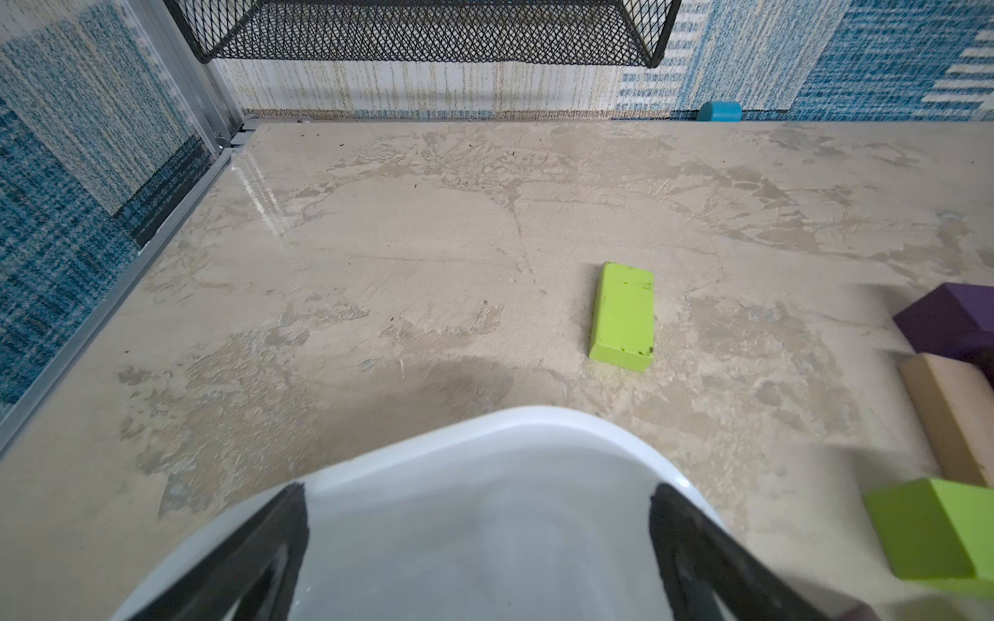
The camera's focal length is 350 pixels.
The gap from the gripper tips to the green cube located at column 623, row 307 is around 13 centimetres.
